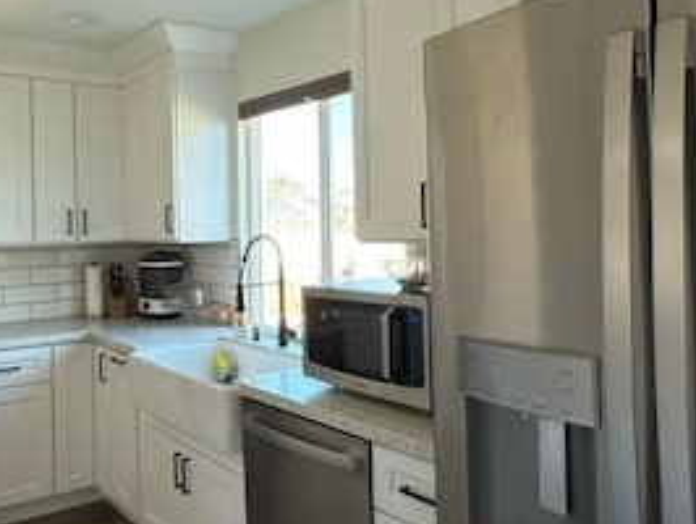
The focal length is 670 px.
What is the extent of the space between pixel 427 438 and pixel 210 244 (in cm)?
231

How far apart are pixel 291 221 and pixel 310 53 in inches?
31.3

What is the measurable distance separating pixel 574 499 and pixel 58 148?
10.4 ft

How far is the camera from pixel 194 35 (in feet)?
10.6

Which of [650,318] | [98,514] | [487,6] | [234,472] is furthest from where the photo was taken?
[98,514]

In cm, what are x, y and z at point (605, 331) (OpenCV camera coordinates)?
(36, 9, 101)

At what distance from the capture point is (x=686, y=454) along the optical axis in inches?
36.7

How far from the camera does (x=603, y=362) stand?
1.03 metres

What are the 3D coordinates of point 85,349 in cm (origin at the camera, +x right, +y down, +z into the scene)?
(-137, 44, 338)

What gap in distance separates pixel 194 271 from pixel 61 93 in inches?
48.1

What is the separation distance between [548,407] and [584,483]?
14 cm

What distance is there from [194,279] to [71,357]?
2.63 ft

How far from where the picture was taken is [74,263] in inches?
150

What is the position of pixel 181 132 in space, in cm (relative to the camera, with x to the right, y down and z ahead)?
(-86, -67, 332)

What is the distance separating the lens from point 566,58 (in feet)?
3.51

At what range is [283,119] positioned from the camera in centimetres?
331

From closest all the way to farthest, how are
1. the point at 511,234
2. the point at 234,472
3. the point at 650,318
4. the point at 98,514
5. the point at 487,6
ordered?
the point at 650,318 → the point at 511,234 → the point at 487,6 → the point at 234,472 → the point at 98,514

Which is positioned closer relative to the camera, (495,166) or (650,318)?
(650,318)

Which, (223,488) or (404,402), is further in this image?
(223,488)

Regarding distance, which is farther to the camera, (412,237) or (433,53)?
(412,237)

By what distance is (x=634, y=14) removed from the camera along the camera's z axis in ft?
3.23

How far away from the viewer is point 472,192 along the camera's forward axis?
1.22 metres

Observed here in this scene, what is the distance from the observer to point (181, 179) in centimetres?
333
